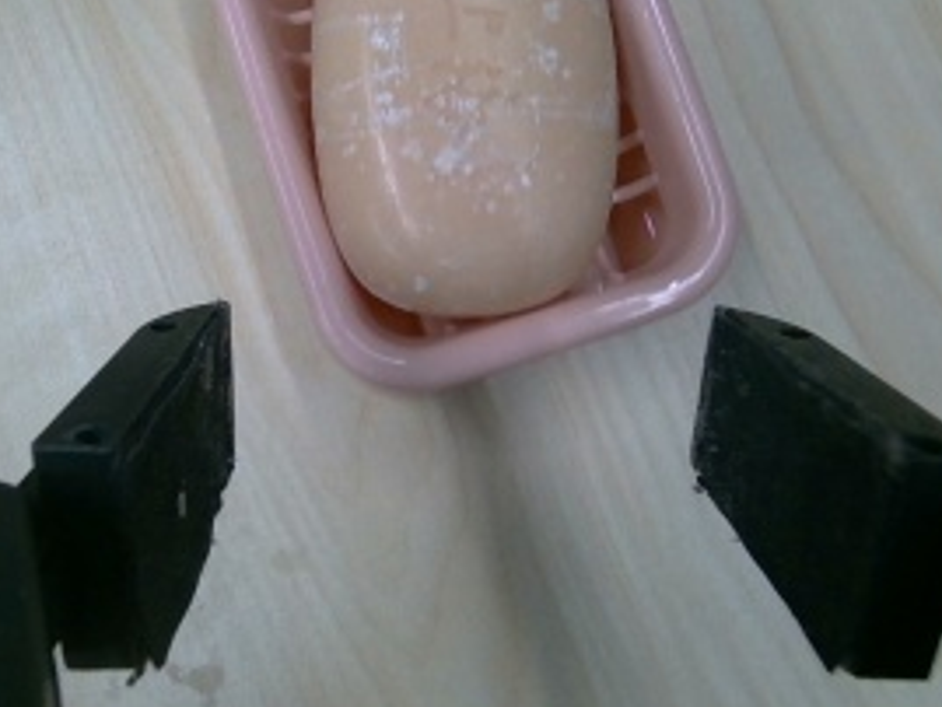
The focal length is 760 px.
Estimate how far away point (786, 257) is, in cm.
17.6
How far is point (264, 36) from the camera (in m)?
0.150
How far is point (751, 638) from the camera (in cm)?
16.7
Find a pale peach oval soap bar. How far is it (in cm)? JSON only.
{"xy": [460, 61], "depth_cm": 13.6}
